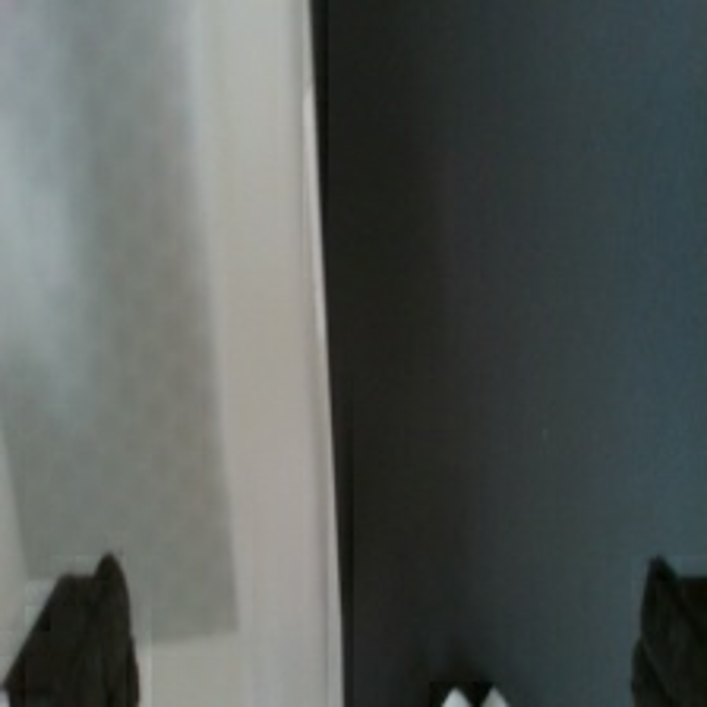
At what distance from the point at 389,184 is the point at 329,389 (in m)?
0.030

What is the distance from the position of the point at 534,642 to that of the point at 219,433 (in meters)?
0.088

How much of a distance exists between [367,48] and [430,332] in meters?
0.039

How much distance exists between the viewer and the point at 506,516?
0.127 meters

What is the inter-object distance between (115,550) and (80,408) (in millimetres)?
21

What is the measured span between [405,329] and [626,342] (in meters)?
0.054

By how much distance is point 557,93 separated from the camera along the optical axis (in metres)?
0.110

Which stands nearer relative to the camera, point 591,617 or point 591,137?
point 591,137

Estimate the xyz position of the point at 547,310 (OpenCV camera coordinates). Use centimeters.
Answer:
(4.5, -0.5, 11.8)

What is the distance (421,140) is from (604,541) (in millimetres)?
76

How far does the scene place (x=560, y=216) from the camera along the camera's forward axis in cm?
11.5

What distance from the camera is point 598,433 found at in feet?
0.409

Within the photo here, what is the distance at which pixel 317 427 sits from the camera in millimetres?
119

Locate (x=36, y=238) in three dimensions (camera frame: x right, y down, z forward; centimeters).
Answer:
(-6.9, -1.3, 10.7)

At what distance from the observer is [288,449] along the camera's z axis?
0.391 ft

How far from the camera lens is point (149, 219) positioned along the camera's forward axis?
10.8cm

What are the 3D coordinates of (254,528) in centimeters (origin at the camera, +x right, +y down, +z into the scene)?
(-2.6, 2.5, 12.2)

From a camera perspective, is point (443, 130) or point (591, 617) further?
point (591, 617)

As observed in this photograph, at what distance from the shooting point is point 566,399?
0.122 m

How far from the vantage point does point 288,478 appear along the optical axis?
0.121m
